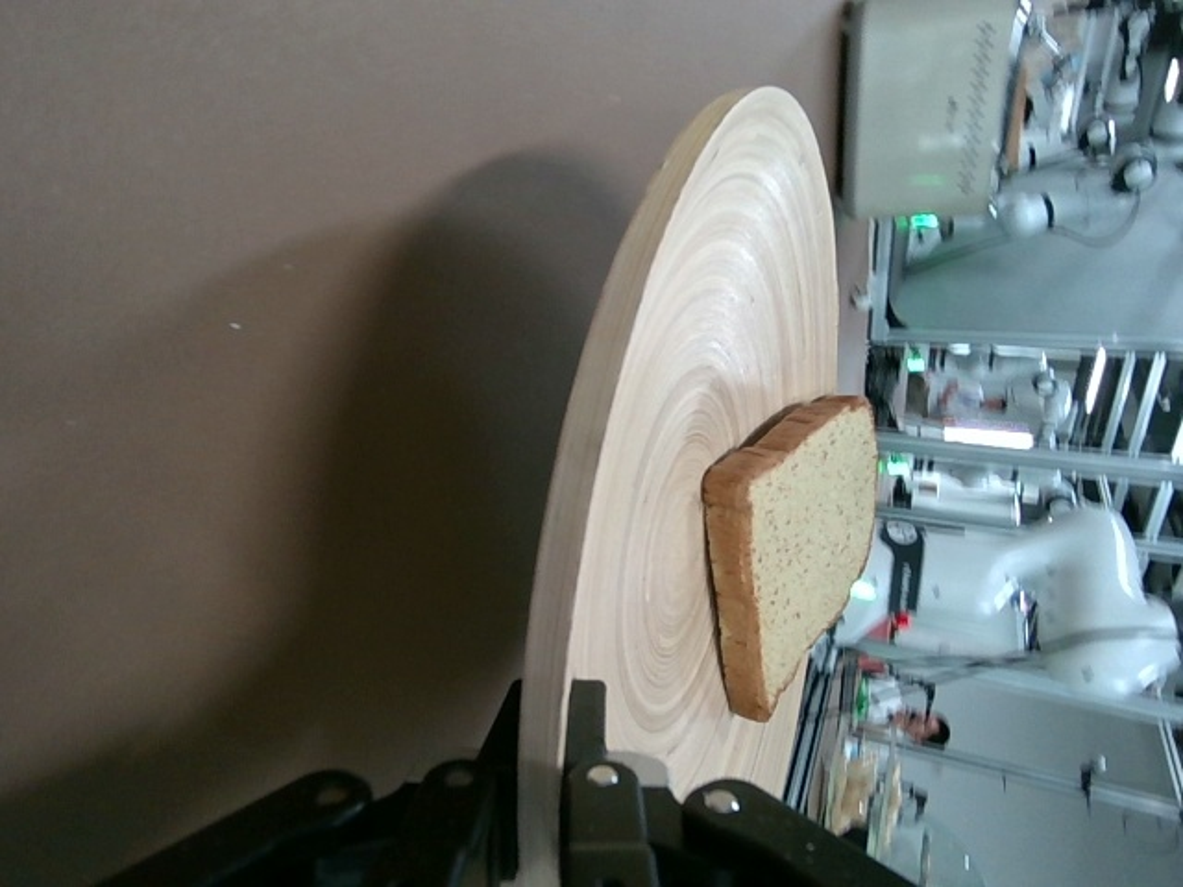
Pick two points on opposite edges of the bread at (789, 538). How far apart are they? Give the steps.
Actual span ≈ 12.3 cm
Edge pixels: (789, 409), (789, 686)
Span in pixels = 686 − 409 = 277 px
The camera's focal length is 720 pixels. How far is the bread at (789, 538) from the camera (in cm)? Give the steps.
Depth = focal length × actual span / span in pixels = 720 × 12.3 / 277 = 32.0 cm
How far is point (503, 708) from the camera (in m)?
0.146
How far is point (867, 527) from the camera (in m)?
0.374
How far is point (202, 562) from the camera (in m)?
0.145
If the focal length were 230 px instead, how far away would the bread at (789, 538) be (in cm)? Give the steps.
Depth = focal length × actual span / span in pixels = 230 × 12.3 / 277 = 10.2 cm
